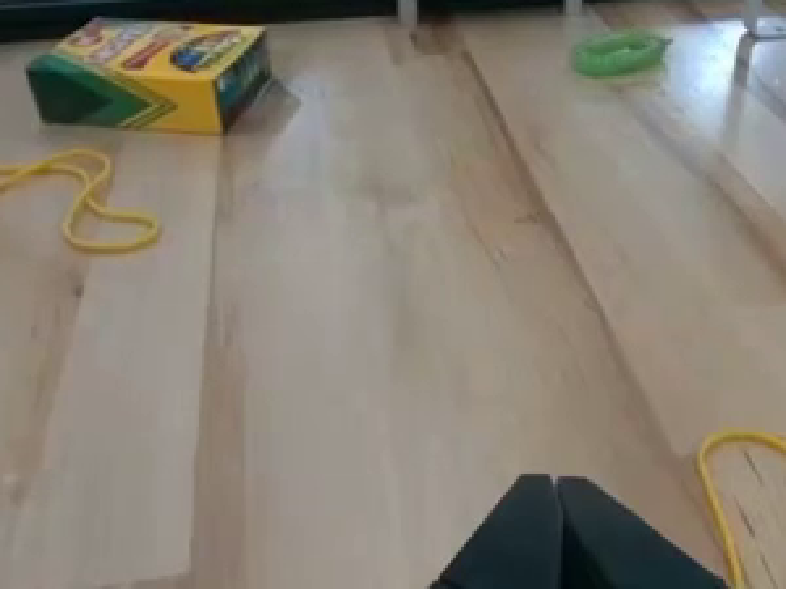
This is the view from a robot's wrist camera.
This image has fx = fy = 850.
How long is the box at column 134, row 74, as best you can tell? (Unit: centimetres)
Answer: 11.2 centimeters.
